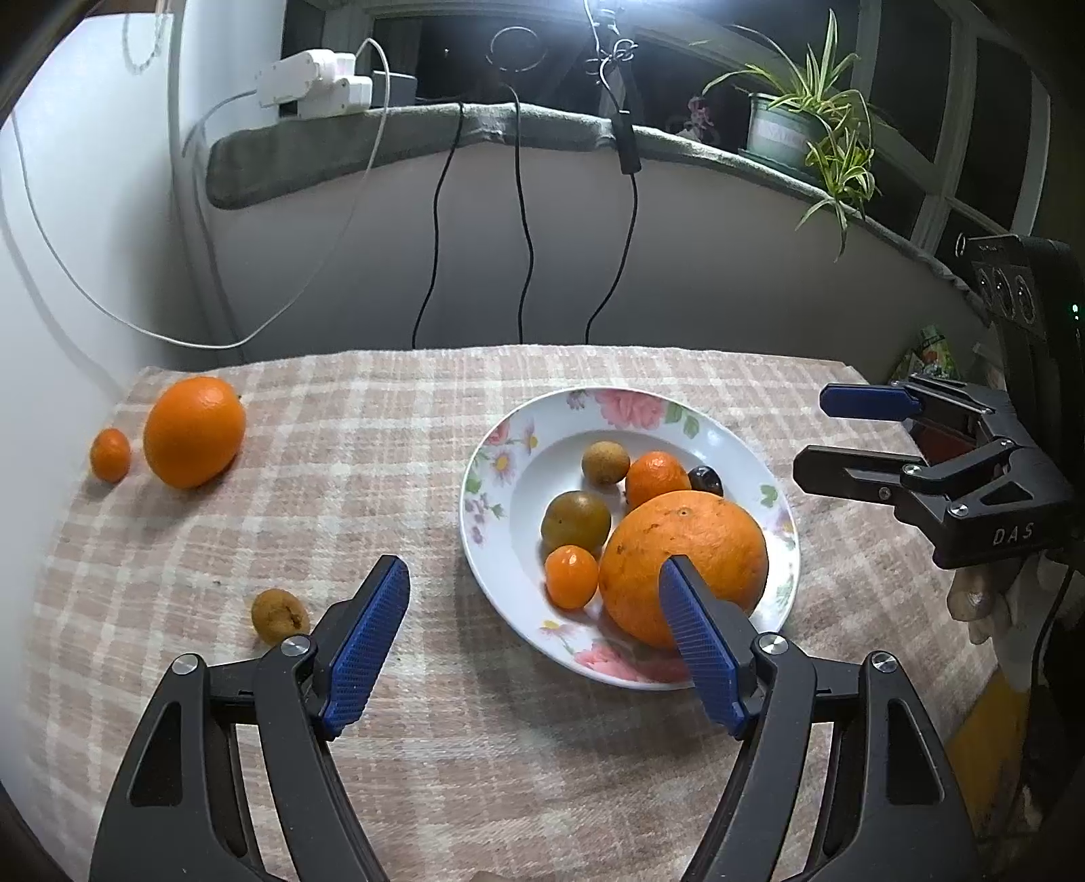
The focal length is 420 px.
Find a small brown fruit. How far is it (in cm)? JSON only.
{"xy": [604, 463], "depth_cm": 22.4}
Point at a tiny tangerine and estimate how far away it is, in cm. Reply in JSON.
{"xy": [570, 568], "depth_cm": 17.2}
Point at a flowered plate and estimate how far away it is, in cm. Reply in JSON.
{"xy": [529, 461], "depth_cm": 22.4}
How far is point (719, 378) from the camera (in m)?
0.345
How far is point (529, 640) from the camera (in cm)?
14.3
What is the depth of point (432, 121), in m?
0.292
